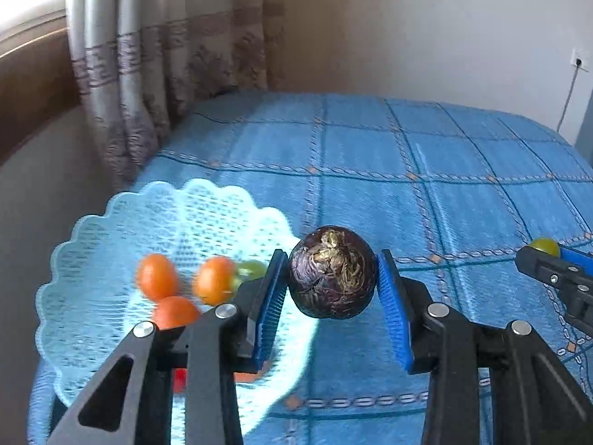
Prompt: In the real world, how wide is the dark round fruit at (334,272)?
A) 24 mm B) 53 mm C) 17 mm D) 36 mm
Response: D) 36 mm

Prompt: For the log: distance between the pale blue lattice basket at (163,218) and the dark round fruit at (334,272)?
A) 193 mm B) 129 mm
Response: A) 193 mm

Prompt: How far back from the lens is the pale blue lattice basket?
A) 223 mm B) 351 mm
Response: A) 223 mm

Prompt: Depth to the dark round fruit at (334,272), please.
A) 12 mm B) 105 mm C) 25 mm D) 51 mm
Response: B) 105 mm

